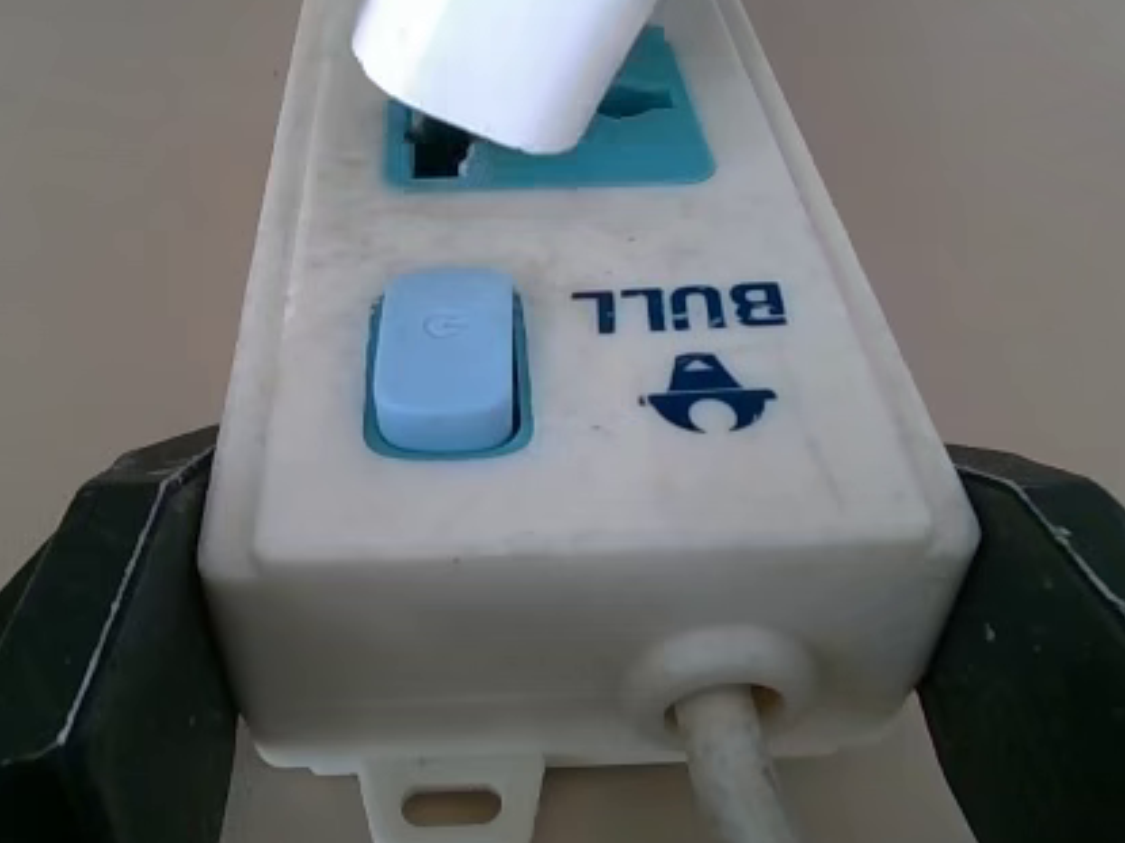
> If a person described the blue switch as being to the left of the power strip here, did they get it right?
yes
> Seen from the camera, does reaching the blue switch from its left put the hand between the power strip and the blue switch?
no
